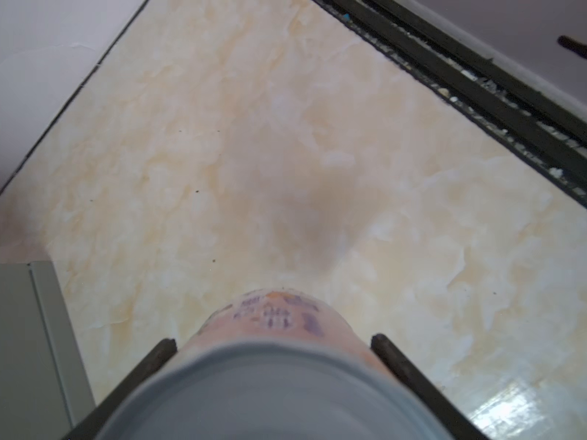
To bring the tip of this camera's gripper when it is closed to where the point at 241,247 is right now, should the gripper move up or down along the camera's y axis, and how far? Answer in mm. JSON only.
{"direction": "up", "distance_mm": 25}

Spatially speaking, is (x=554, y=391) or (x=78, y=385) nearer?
(x=554, y=391)

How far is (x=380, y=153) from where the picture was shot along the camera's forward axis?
0.187 meters

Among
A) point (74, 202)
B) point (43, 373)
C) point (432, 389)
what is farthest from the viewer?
point (74, 202)

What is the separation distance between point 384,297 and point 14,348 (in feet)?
1.039

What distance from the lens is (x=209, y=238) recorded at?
0.713 feet

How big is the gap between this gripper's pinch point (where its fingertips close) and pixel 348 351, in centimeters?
4.4

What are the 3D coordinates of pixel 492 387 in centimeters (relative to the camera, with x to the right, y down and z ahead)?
(11.4, 9.0, 15.8)

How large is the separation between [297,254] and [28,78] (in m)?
0.411

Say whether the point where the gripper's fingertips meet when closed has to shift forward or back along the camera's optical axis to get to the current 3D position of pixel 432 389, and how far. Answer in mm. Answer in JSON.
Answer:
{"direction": "back", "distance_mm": 30}

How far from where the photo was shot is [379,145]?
18.7cm

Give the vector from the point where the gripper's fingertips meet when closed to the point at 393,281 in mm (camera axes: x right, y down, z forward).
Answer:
(76, -8, 80)

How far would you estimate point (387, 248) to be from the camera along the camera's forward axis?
0.587ft

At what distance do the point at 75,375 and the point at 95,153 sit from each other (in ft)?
0.723

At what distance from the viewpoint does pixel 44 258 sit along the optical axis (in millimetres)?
274

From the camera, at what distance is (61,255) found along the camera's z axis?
0.267 metres

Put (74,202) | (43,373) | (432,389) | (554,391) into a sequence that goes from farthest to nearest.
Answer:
1. (74,202)
2. (43,373)
3. (554,391)
4. (432,389)

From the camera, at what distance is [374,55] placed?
0.195 meters

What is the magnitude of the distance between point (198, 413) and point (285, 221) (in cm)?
15.1

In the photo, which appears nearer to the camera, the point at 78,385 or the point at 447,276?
the point at 447,276

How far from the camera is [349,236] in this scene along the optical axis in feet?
0.612

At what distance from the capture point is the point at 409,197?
0.179m

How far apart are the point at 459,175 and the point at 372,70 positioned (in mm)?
97

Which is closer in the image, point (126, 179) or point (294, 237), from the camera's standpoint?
point (294, 237)

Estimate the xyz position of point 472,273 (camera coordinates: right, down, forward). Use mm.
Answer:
(110, 31, 165)

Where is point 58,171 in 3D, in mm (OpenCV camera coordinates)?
(-297, -57, 285)

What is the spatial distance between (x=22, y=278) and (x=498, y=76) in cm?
48.2
